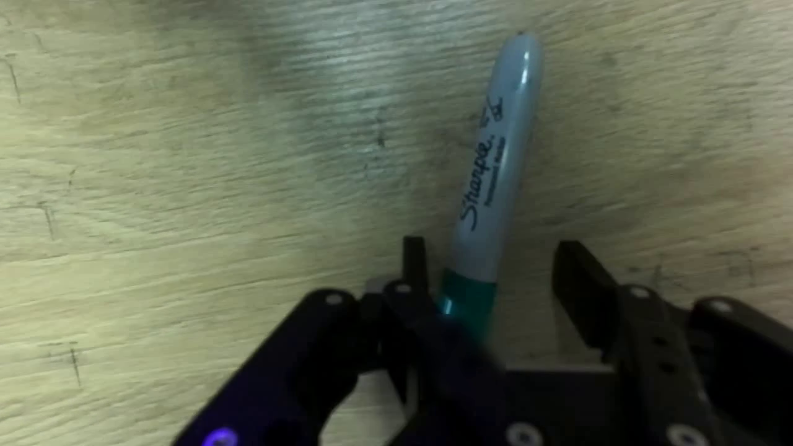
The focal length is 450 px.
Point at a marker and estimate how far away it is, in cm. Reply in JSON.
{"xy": [513, 90], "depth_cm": 16.0}
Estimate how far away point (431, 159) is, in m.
0.180
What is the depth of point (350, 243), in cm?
18.6
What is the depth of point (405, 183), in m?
0.182
